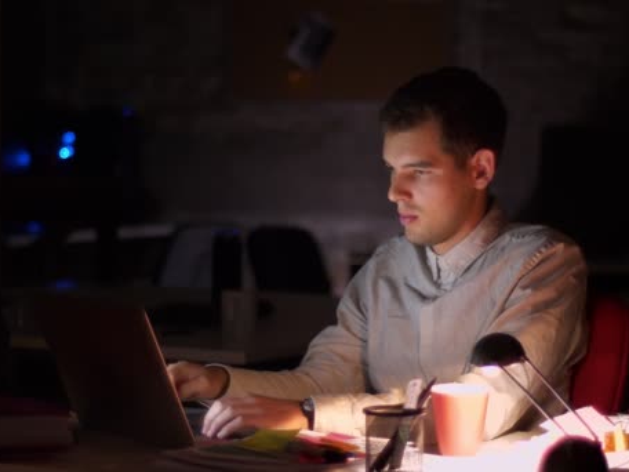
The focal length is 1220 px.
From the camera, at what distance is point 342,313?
2.73 meters

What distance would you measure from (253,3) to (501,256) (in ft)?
14.7

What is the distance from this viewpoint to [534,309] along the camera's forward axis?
2.34 metres

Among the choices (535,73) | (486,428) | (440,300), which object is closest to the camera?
(486,428)

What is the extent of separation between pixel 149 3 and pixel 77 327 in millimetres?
5156

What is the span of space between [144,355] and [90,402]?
0.28 meters

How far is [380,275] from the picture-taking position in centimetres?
272

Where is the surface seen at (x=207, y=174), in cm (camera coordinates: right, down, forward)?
(-61, -35, 700)

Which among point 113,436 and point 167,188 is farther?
point 167,188

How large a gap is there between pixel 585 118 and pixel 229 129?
197 cm

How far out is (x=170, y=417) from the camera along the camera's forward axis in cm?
203

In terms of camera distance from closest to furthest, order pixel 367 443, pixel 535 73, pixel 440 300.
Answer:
pixel 367 443, pixel 440 300, pixel 535 73

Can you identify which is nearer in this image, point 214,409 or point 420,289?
point 214,409

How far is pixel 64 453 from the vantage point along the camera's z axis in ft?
6.63

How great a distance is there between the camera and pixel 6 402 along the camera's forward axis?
2.37 metres

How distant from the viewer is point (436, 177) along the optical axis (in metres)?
2.48

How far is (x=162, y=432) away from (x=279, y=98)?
485 cm

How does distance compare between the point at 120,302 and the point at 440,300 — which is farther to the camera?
the point at 440,300

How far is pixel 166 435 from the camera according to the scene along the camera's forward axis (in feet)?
6.75

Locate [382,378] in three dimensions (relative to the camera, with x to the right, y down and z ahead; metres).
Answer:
(0.15, 0.31, 2.64)

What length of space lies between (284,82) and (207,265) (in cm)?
208

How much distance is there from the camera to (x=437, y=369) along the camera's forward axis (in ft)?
8.42

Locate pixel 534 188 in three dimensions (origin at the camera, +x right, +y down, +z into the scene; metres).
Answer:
(1.15, -0.25, 6.38)
